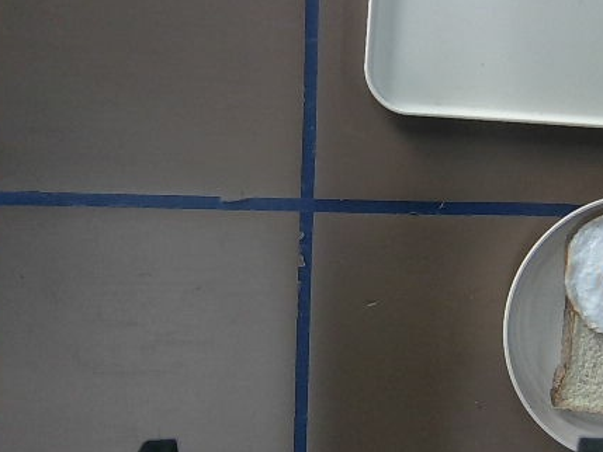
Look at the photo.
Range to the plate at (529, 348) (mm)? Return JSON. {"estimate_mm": 477}
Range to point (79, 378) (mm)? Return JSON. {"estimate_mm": 491}
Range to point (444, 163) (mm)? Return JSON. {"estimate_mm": 480}
